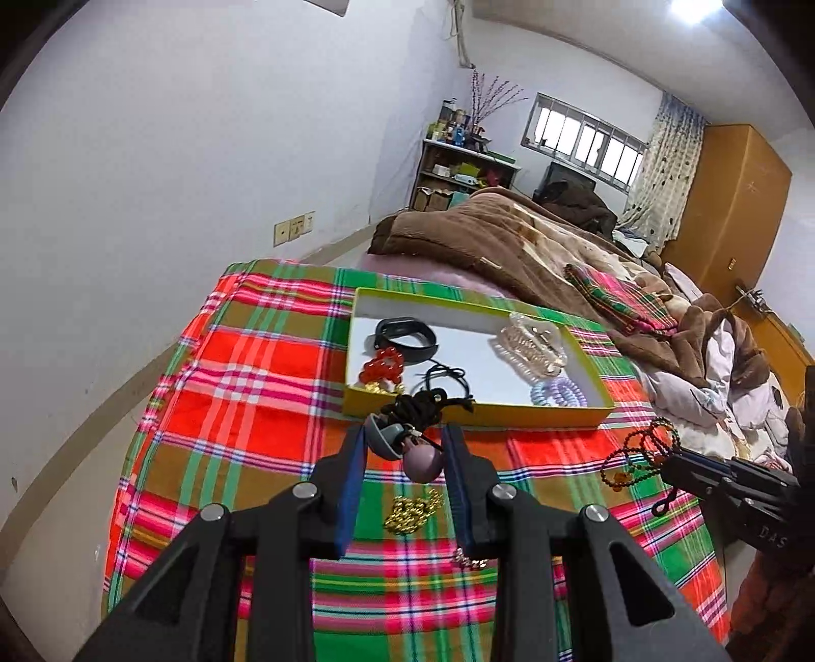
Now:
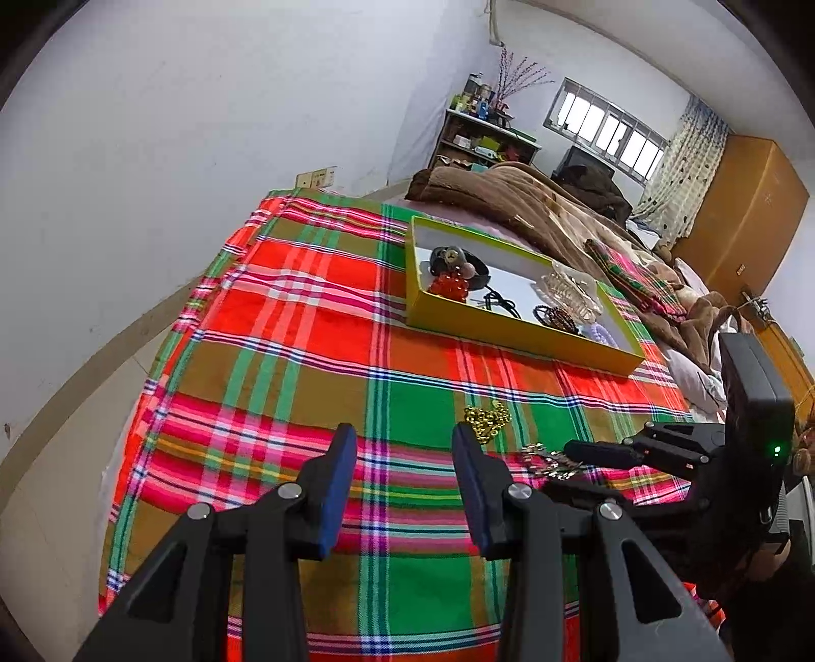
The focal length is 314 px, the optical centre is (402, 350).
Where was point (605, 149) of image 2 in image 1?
[584, 161]
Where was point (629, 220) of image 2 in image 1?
[616, 231]
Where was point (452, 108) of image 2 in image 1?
[428, 138]
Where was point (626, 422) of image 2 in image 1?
[589, 483]
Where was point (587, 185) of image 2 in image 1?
[569, 200]
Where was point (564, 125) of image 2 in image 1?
[542, 141]
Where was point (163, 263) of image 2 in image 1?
[150, 324]
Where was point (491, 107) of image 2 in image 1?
[467, 132]
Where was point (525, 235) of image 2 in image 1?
[493, 277]
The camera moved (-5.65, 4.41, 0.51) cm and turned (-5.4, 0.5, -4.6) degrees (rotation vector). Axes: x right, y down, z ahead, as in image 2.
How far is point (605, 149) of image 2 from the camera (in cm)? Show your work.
In image 1: (584, 161)
Lens distortion: too large to triangulate
Estimated depth ≈ 180.2 cm
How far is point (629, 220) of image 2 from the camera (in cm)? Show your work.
In image 1: (616, 231)
Lens distortion: too large to triangulate
Estimated depth ≈ 191.3 cm
